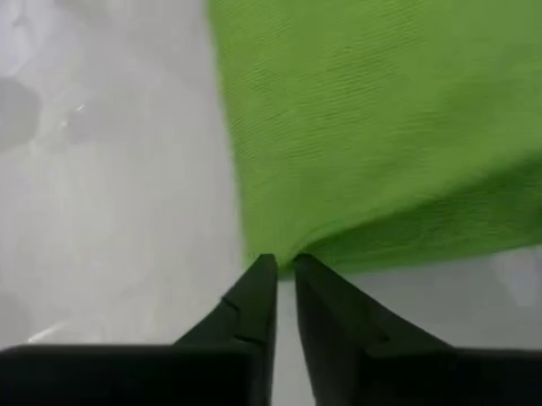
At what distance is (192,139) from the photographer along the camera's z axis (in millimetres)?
173

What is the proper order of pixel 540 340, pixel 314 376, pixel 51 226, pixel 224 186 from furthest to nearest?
pixel 51 226 → pixel 224 186 → pixel 540 340 → pixel 314 376

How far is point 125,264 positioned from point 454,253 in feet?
0.49

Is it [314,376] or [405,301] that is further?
[405,301]

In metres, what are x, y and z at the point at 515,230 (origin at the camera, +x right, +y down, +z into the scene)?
(0.076, 0.009, 0.116)

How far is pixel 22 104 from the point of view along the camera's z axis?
0.737ft

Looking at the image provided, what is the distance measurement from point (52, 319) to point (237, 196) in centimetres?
13.8

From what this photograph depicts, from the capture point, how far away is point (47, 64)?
0.22m

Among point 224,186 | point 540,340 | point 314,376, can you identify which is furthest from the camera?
point 224,186

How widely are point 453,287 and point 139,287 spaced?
0.456 ft

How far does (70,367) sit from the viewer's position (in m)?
0.03

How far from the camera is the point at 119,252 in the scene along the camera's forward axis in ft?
0.61

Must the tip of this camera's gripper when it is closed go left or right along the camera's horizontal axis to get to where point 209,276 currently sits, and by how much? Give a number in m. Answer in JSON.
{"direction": "left", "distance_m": 0.033}

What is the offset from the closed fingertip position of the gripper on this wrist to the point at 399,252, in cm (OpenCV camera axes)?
(3.8, -0.2, 1.7)

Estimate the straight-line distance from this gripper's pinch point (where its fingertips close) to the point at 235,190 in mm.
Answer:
61

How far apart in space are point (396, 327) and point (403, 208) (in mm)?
65

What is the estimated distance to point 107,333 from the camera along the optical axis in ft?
0.61

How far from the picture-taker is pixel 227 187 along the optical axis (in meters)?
0.16

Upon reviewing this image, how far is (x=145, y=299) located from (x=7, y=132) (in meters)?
0.15

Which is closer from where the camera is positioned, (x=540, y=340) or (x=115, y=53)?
(x=540, y=340)

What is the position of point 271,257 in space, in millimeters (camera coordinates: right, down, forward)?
(0, 15, 101)

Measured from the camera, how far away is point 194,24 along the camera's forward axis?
0.17m

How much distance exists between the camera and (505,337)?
0.12 metres

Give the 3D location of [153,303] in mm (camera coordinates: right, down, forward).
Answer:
(-58, 49, 175)

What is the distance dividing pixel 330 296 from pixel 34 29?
25.5 centimetres

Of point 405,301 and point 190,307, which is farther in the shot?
point 190,307

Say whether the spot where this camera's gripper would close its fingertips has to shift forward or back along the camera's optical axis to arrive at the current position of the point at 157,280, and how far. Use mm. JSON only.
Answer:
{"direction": "forward", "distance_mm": 66}
